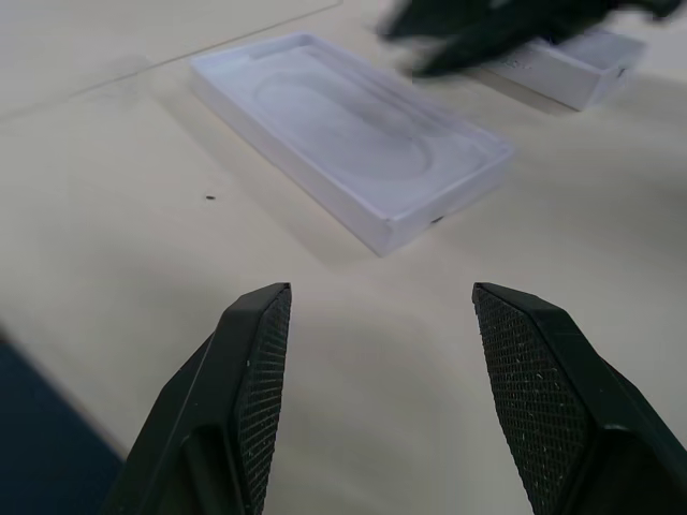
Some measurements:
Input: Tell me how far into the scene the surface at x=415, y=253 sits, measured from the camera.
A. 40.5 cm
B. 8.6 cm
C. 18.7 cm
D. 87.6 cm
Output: C.
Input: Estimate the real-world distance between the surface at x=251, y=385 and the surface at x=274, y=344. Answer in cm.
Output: 1.6 cm.
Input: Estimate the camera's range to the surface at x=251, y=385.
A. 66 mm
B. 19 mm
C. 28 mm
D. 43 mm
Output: A.
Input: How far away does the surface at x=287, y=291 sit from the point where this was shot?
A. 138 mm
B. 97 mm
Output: B.
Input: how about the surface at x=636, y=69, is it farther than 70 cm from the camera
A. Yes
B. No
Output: B.
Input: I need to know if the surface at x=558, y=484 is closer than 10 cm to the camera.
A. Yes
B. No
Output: A.
